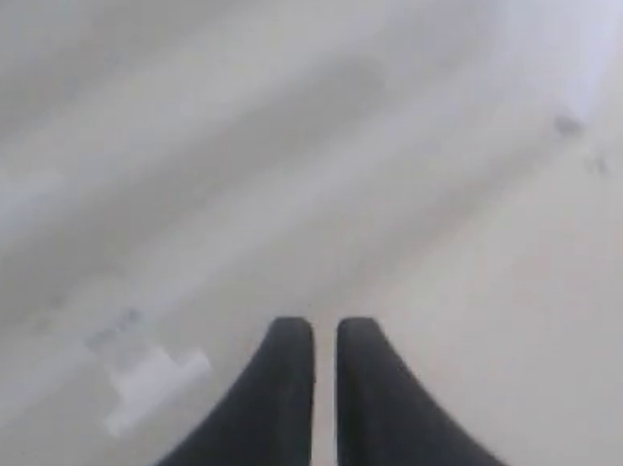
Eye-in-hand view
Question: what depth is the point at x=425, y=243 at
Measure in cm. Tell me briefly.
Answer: About 24.8 centimetres from the camera.

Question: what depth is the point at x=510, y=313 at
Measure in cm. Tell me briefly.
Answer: About 23.1 centimetres from the camera.

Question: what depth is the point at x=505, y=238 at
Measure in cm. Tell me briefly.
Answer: About 24.4 centimetres from the camera.

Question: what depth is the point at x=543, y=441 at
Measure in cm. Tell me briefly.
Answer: About 21.0 centimetres from the camera.

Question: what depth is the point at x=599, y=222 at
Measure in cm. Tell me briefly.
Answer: About 24.2 centimetres from the camera.

